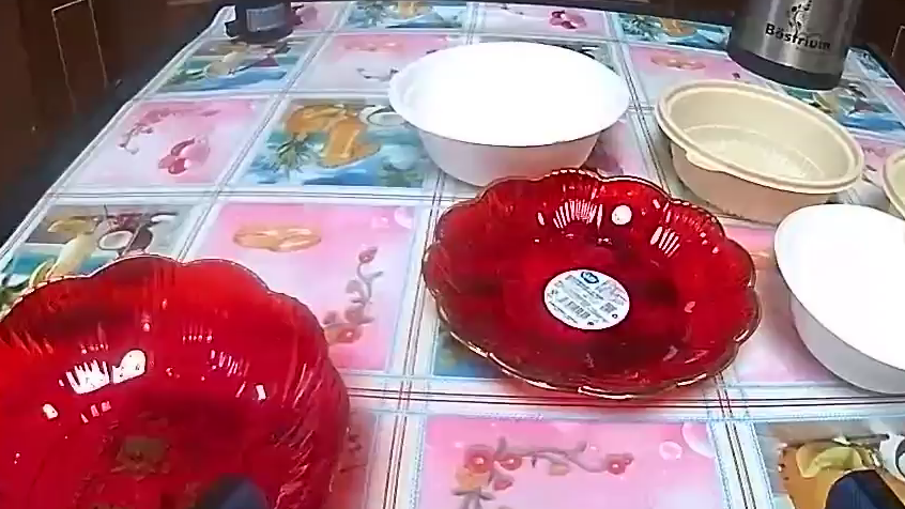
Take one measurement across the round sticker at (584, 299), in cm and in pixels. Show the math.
Real size ≈ 4.5 cm
Edge pixels: (543, 290), (629, 309)
Size in pixels = √((629 − 543)² + (309 − 290)²) = 88 px
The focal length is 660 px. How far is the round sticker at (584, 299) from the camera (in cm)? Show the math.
Distance = focal length × real size / size in pixels = 660 × 4.5 / 88 = 33.8 cm
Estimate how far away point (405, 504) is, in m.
0.242
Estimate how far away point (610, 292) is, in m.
0.342
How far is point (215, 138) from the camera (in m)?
0.440
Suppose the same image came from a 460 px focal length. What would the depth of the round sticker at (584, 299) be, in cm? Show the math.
Distance = focal length × real size / size in pixels = 460 × 4.5 / 88 = 23.5 cm
